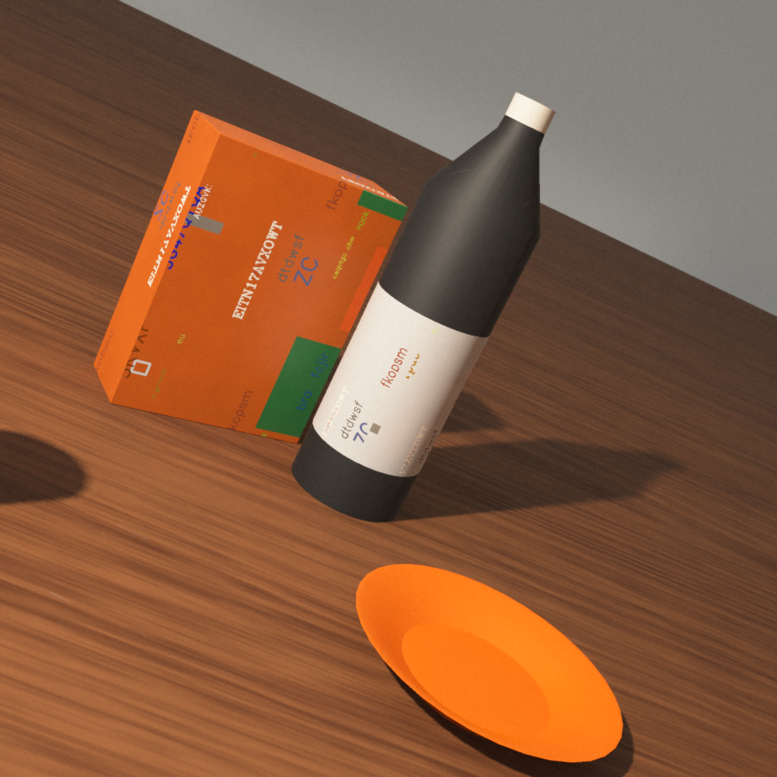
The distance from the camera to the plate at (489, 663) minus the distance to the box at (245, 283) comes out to -105 millimetres.
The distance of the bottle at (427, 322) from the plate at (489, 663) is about 225 millimetres.
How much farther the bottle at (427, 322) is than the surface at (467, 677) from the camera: 95 millimetres.
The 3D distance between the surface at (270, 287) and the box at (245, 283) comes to 19 millimetres.
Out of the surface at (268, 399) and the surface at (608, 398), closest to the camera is the surface at (268, 399).
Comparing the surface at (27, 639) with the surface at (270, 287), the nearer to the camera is the surface at (27, 639).
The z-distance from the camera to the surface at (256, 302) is 743 millimetres.
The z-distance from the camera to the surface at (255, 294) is 740 millimetres.
